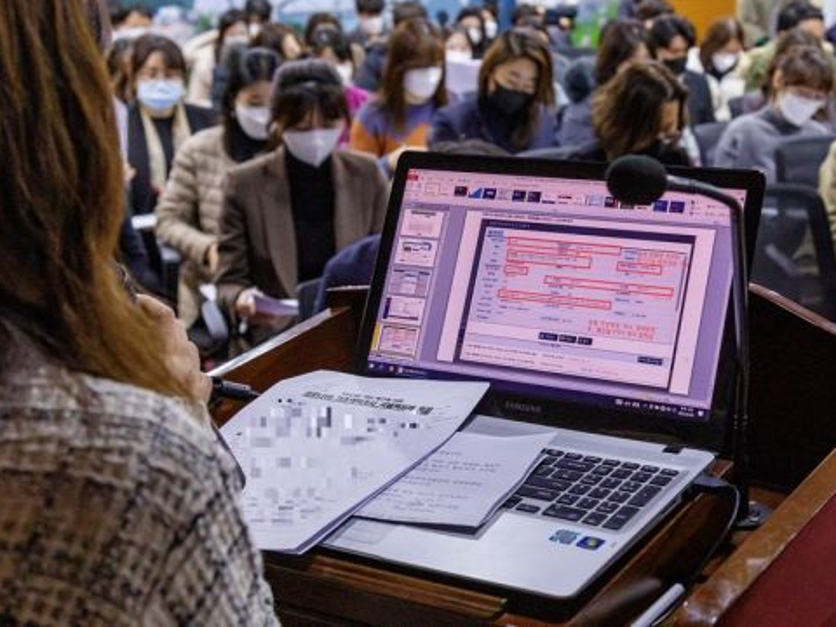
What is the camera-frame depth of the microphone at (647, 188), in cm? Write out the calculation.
Opposite edges: (627, 154), (763, 517)
True size across the line of sight: about 39.9 cm
Size in the image = sqrt((763 - 627)^2 + (517 - 154)^2) = 388 px
Focal length: about 1400 px
Depth = focal length * true size / size in the image = 1400 * 39.9 / 388 = 144.0 cm
